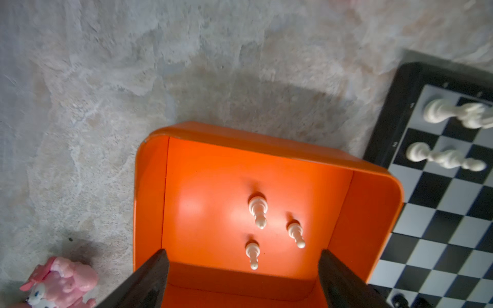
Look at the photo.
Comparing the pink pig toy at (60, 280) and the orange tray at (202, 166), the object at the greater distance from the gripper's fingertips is the pink pig toy.
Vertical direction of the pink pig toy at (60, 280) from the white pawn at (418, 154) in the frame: down
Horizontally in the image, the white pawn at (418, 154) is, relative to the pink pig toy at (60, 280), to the right.
